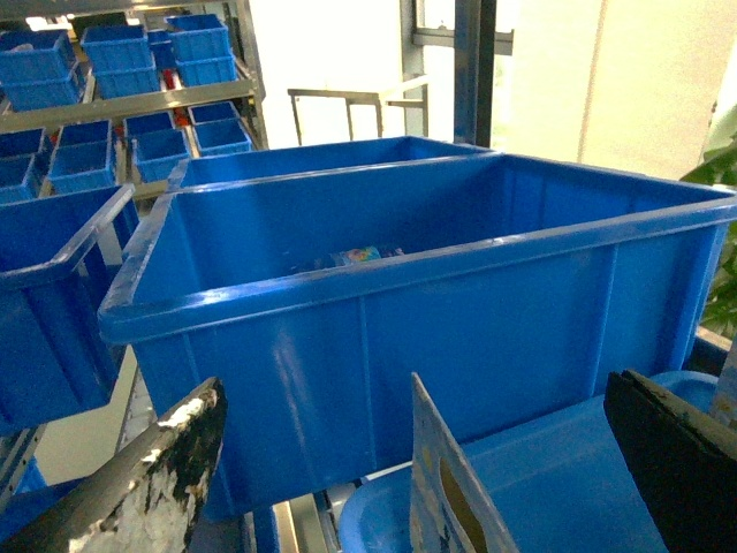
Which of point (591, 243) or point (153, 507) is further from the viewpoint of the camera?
point (591, 243)

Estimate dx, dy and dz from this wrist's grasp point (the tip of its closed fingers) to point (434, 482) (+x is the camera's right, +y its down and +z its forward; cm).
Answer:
(1.6, 6.4, 10.5)

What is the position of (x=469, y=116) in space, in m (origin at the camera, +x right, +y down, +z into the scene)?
(0.152, -0.291, 0.788)

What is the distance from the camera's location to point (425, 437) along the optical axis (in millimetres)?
210

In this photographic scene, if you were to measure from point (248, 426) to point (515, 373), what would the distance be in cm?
19.3

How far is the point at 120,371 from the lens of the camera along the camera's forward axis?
55.1cm

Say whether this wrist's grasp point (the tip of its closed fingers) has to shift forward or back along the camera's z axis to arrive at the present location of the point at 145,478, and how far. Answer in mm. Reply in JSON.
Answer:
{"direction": "back", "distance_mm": 30}

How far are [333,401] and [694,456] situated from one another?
0.242 m

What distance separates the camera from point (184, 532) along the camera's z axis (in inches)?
3.25

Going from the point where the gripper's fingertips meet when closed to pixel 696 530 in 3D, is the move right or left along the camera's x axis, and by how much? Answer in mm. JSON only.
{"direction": "right", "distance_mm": 45}

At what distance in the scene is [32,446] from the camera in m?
0.509

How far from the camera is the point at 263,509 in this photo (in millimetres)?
333

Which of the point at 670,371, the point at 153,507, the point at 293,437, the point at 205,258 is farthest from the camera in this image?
the point at 205,258

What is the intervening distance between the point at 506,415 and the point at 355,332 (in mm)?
154

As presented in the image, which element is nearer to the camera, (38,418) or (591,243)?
(591,243)

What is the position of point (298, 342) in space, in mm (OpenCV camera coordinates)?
(-48, 33, 273)

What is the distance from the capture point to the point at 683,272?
14.65 inches

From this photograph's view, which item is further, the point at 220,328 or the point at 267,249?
the point at 267,249

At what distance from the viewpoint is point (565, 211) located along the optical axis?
22.13 inches

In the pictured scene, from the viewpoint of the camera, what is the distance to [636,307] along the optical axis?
366mm

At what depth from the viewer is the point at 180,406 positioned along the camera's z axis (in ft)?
0.280

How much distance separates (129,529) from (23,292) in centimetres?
46.2

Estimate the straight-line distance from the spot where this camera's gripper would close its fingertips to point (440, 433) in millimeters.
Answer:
97

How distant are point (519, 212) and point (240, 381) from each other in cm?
49.3

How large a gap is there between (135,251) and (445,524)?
275mm

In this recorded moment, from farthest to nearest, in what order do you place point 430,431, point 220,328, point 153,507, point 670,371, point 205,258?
1. point 205,258
2. point 670,371
3. point 220,328
4. point 430,431
5. point 153,507

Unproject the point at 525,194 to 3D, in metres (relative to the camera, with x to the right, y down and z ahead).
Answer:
(0.198, -0.128, 0.632)
